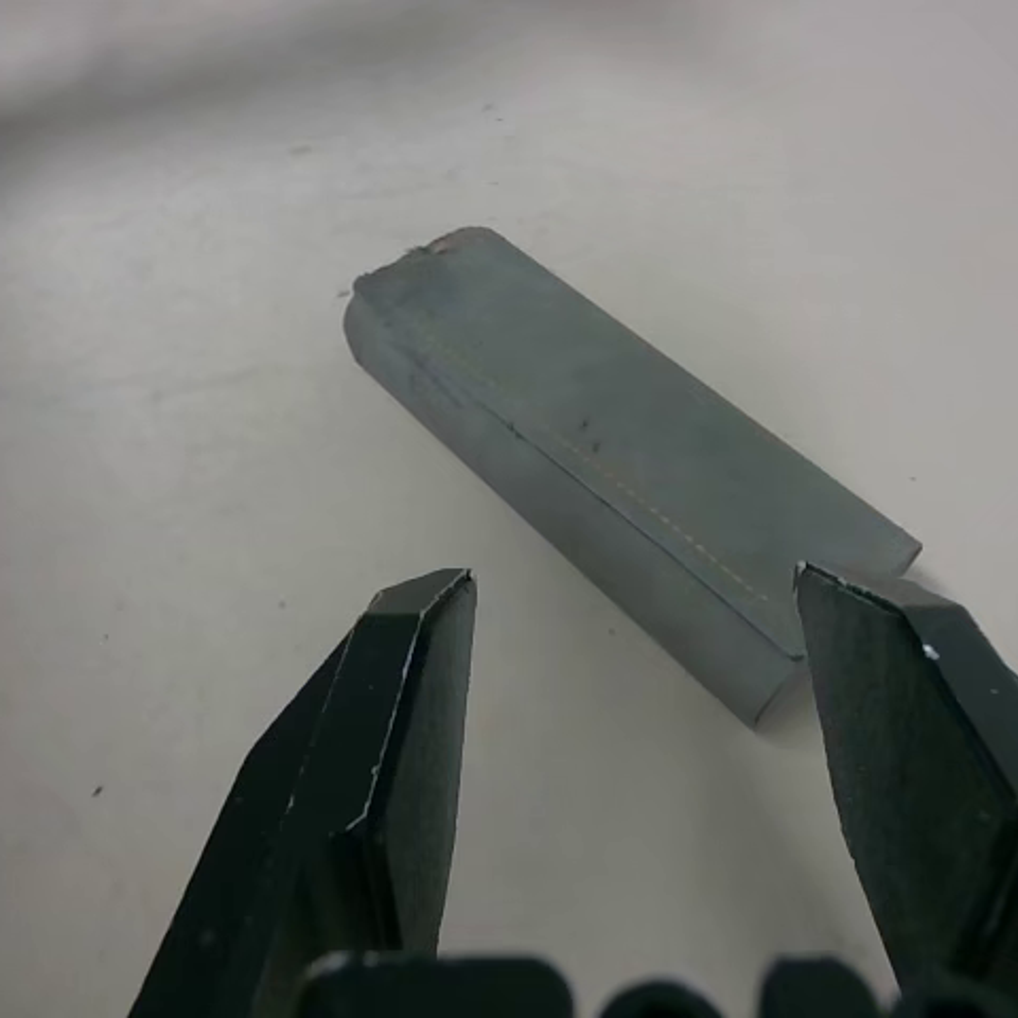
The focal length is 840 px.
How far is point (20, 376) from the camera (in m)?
0.178
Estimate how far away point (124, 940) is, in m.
0.116
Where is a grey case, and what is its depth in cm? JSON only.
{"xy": [664, 493], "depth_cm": 14.7}
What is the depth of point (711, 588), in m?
0.134
